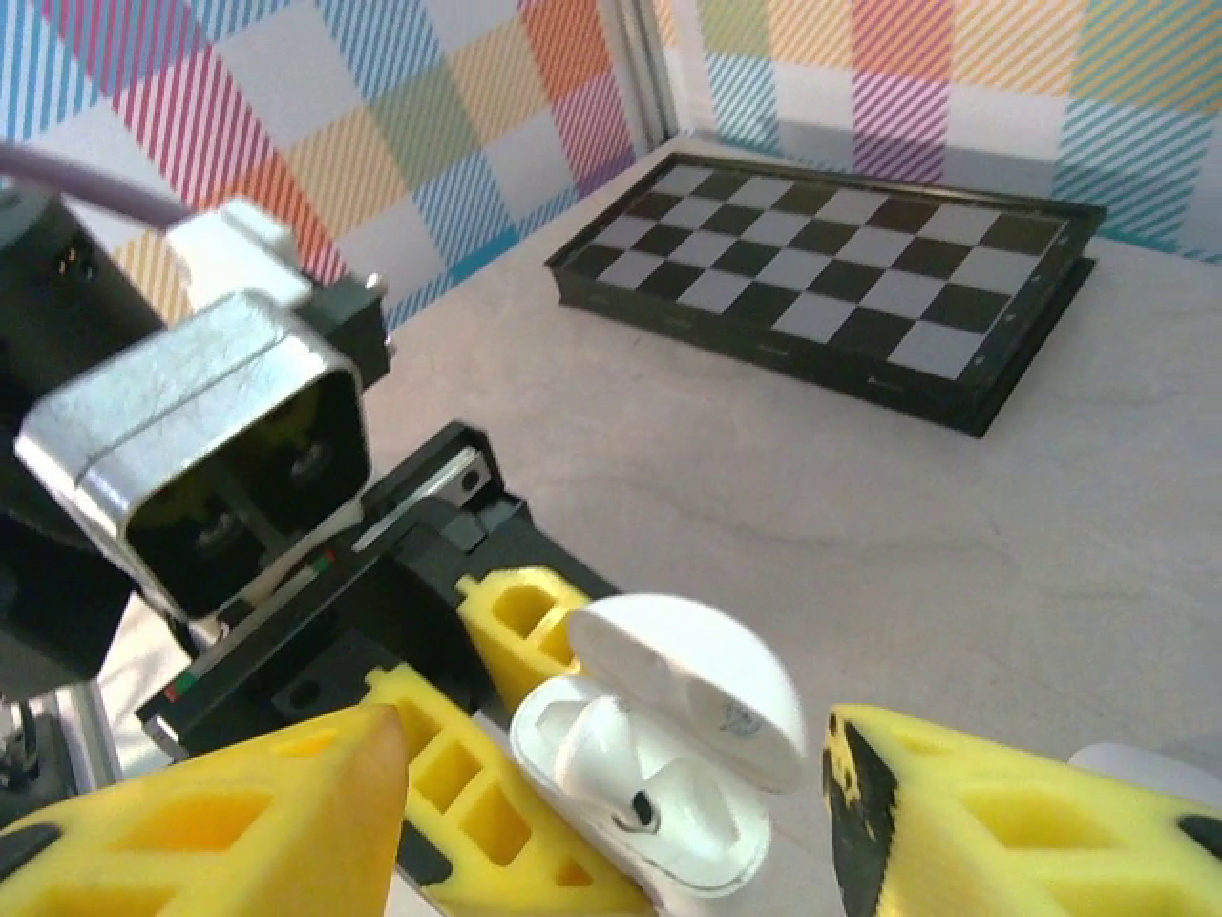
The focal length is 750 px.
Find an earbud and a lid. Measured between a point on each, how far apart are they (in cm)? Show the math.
Earbud: at (600, 774), depth ≈ 11.6 cm
Lid: at (676, 658), depth ≈ 12.2 cm
Offset in the image plane ≈ 2.1 cm
Depth offset = 12.2 - 11.6 = 0.6 cm
Total distance = √(offset in the image plane² + depth offset²) = √(2.1² + 0.6²) = 2.2 cm
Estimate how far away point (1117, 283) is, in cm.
48.5
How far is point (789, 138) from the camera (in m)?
0.717
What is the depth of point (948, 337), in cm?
43.9
